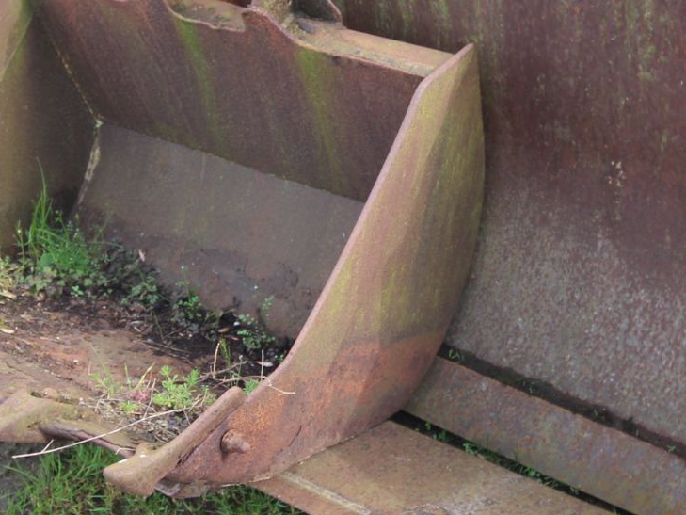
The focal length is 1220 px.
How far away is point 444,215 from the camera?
7.86 ft

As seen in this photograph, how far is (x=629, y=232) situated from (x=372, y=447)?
658 millimetres

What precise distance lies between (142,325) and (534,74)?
1055 millimetres

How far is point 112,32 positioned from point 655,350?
53.6 inches

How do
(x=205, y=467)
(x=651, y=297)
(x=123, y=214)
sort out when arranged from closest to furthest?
(x=205, y=467), (x=651, y=297), (x=123, y=214)

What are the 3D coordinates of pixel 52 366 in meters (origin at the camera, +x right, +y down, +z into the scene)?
(-0.60, 0.22, 2.49)

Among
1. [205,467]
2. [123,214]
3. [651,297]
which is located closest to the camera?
[205,467]

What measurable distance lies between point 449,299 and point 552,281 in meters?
0.22

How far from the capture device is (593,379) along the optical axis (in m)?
2.43

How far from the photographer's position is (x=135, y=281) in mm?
2882

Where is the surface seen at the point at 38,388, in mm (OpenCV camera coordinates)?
(-574, 246, 2289)

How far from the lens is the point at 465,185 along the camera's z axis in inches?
95.5

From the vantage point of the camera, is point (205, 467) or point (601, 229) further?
point (601, 229)

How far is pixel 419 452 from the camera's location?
239 centimetres

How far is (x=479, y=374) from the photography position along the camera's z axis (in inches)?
100

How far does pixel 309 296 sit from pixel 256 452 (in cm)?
60

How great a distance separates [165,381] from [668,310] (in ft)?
3.29

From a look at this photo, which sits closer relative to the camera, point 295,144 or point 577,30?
point 577,30

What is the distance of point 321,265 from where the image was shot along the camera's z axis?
8.70 ft

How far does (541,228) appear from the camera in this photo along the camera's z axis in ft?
8.22

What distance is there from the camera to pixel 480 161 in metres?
2.45

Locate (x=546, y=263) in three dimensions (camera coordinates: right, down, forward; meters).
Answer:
(0.42, 0.01, 2.51)

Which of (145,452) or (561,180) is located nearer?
(145,452)
